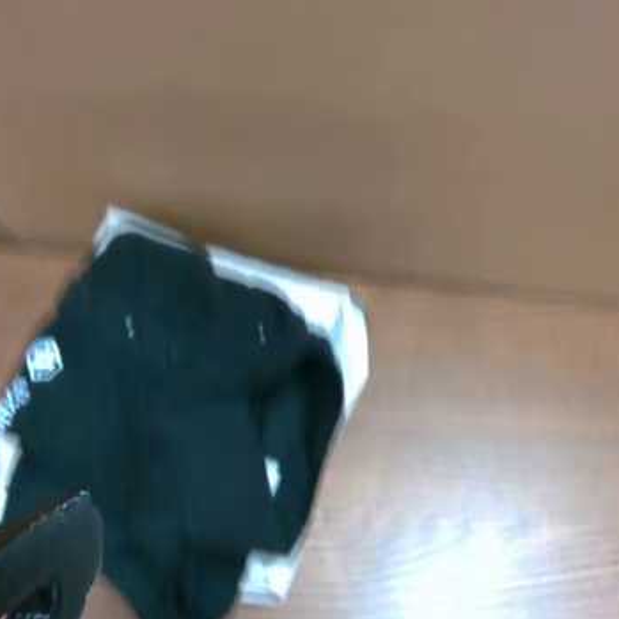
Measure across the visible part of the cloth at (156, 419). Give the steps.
Actual size ≈ 23.6 cm
Endpoints: (44, 328), (299, 535)
Size in pixels = √((299 − 44)² + (535 − 328)²) = 328 px
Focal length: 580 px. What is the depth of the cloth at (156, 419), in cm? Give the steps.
Depth = focal length × actual size / size in pixels = 580 × 23.6 / 328 = 41.7 cm
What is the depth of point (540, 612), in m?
0.49
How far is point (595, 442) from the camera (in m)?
0.58
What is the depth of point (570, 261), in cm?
59.0
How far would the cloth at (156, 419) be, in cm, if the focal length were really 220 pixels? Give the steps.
Depth = focal length × actual size / size in pixels = 220 × 23.6 / 328 = 15.8 cm
